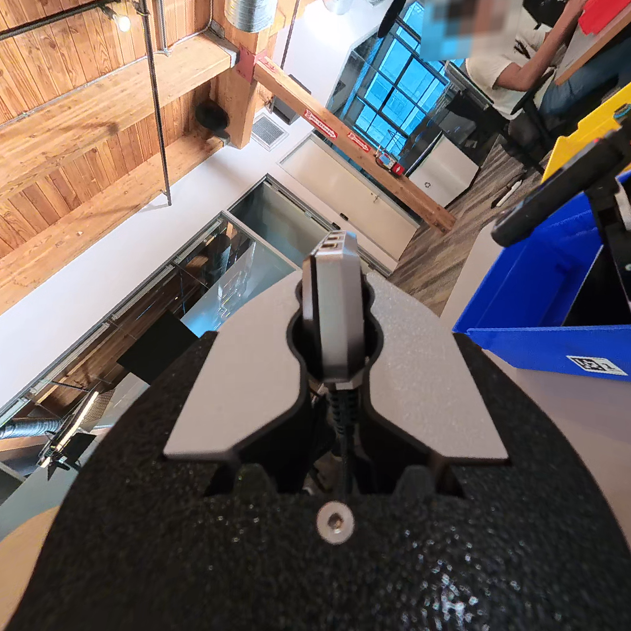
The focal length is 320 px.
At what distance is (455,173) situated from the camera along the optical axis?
418.6 centimetres

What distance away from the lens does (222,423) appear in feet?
0.233

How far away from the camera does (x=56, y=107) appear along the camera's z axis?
2.592 meters

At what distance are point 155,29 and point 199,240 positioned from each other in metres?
2.066

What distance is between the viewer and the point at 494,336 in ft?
1.211

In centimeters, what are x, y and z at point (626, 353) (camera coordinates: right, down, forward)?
(25.5, 2.9, 25.1)

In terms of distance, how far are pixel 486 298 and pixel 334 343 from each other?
42.4cm

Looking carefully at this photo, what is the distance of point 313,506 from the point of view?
0.174 ft

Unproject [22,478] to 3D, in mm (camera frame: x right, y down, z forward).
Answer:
(-3125, 1715, 3725)

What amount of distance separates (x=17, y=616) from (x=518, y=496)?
0.077 metres

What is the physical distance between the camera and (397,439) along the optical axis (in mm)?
68

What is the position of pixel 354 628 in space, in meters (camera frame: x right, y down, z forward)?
(0.005, 0.039, 0.042)

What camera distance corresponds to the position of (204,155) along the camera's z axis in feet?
14.184

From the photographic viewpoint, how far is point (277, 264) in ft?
14.370

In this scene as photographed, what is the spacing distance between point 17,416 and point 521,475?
5282 mm

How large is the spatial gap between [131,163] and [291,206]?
2.101 metres

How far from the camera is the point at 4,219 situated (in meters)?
2.997

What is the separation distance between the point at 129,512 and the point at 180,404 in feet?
0.073
